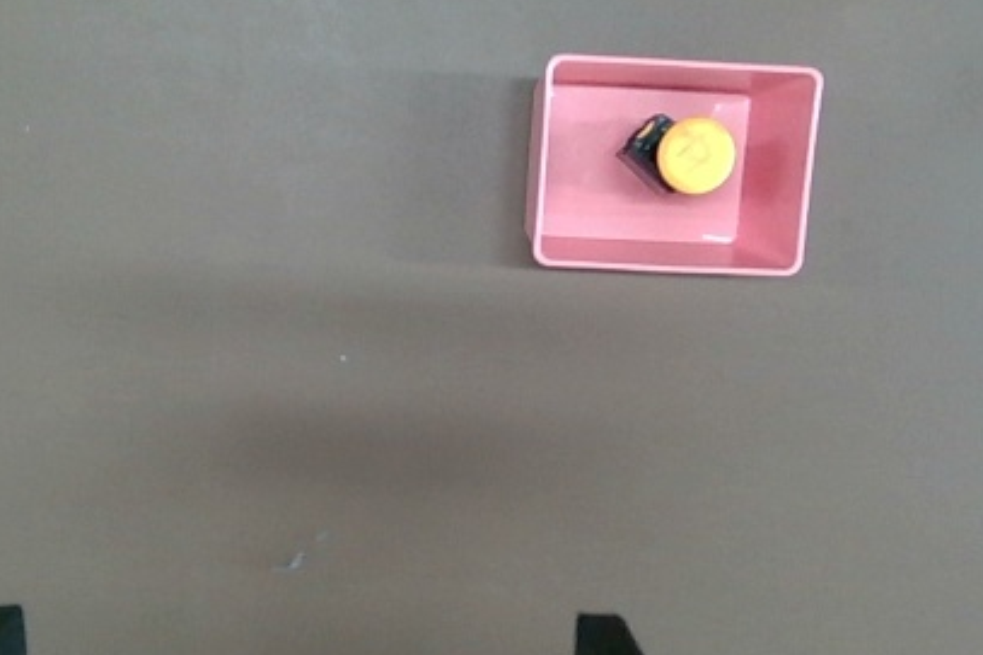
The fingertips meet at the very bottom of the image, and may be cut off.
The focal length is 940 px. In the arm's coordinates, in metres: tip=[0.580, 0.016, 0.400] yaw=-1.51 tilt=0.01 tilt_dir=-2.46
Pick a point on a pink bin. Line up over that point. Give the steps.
Pink bin: at (667, 252)
Going straight down, the gripper lands at: (341, 310)
Error right in the image ≈ 0.189 m
Error up in the image ≈ 0.035 m
Image right, in the arm's axes = (cos(yaw), sin(yaw)) = (cos(-1.51), sin(-1.51)) = (0.061, -0.998)
Image up, in the arm's axes = (-sin(yaw), cos(yaw)) = (0.998, 0.061)
Move = error right * image right + error up * image up = 0.189 * (0.061, -0.998) + 0.035 * (0.998, 0.061) = (0.046, -0.186) m
Target = tip + move = (0.580, 0.016) + (0.046, -0.186) = (0.626, -0.170) m
Distance to move = sqrt(0.046^2 + (-0.186)^2) = 0.192 m
Lined up before moving (within 0.02 m)? 0.192 >= 0.02, so no
